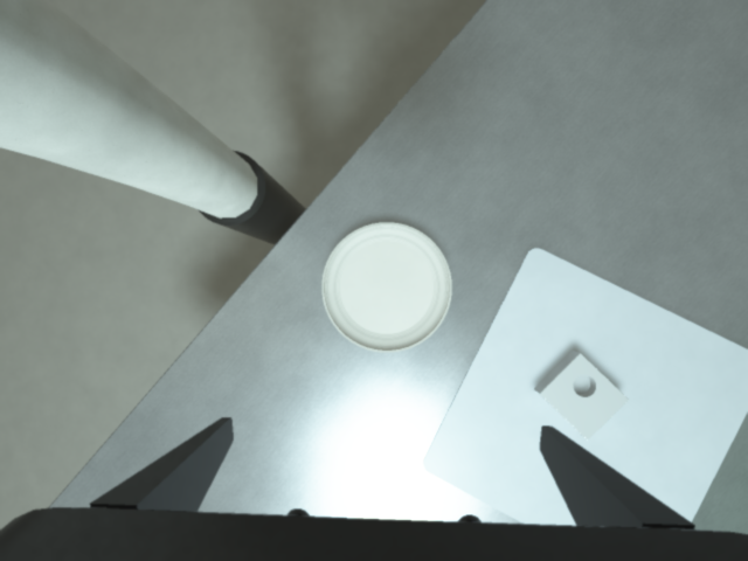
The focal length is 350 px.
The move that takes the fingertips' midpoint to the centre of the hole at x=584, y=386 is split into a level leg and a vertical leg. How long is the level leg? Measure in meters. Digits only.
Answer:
0.227
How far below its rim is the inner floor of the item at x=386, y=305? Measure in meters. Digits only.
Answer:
0.009
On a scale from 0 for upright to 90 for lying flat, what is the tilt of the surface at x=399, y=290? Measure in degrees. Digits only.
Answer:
90
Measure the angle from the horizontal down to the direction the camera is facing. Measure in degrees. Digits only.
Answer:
87
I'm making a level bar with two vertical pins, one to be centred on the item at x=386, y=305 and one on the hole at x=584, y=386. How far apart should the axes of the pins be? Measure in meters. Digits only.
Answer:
0.248
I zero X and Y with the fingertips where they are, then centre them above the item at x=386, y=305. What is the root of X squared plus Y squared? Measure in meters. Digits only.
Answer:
0.052
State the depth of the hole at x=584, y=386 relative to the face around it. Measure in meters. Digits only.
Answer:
0.011
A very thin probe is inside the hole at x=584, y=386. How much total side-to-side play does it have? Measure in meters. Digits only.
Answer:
0.025
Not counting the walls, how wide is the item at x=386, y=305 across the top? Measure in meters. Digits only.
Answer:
0.149
